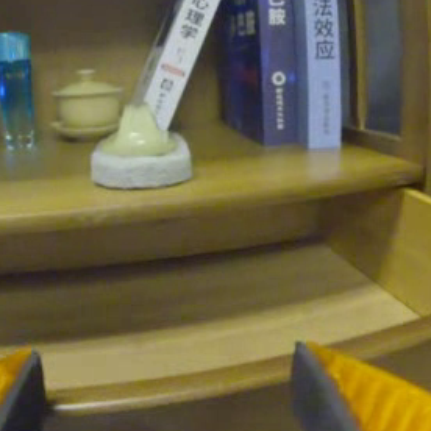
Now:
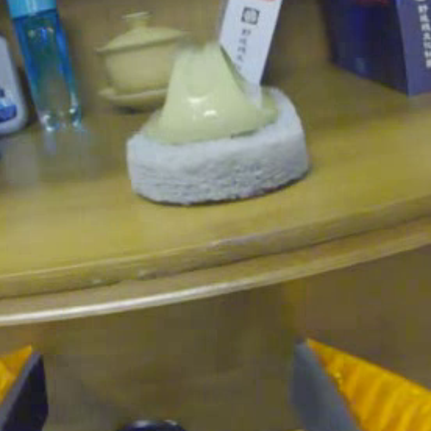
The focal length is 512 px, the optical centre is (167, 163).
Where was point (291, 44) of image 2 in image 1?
[192, 104]
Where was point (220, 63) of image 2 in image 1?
[148, 114]
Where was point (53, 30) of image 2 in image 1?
[25, 75]
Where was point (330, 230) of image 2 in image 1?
[198, 203]
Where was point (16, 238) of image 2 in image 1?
[26, 201]
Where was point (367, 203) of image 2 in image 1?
[218, 193]
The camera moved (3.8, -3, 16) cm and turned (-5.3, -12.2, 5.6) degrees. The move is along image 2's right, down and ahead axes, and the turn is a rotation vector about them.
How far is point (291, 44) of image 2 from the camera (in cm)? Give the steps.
Same point in image 1: (192, 104)
Lens distortion: too large to triangulate
Depth by eye ≈ 46.2 cm
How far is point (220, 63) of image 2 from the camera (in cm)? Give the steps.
Same point in image 1: (148, 114)
Lens distortion: too large to triangulate
Depth by eye ≈ 20.2 cm
